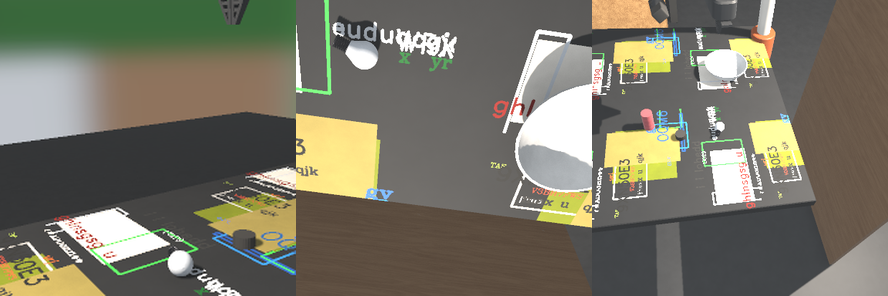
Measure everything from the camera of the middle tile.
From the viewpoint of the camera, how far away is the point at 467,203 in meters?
0.456

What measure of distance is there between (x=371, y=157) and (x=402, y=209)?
456 millimetres

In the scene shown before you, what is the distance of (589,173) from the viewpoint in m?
0.391

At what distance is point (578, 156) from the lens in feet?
1.304

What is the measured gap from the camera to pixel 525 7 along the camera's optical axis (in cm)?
30.7

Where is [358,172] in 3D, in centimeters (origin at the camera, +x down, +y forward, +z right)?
(3.2, 42.1, -11.3)

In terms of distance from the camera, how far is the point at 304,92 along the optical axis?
1.156 feet

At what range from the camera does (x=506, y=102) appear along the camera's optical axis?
0.365 meters

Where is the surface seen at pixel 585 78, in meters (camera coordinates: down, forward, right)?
(-0.073, 0.350, 0.146)

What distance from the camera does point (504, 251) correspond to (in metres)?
0.792

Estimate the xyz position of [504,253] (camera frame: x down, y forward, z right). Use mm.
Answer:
(251, 787, 141)

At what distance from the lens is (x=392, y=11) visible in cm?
30.5

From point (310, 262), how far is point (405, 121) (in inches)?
18.38

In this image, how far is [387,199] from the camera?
0.450 metres
